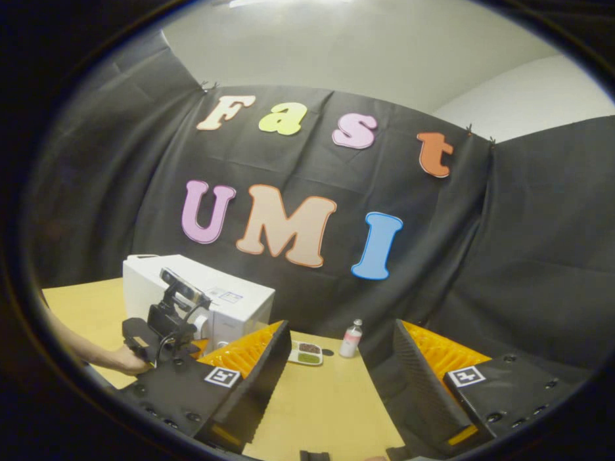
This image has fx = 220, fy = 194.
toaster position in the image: Not in the image.
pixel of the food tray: 306,352
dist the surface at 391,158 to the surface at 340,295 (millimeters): 688
